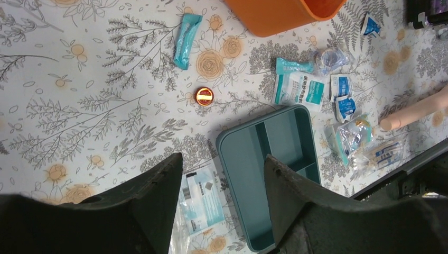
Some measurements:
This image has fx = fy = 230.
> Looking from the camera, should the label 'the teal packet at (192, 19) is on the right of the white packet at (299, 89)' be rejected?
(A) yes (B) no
A
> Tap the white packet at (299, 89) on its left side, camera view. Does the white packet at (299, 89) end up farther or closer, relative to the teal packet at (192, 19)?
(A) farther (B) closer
A
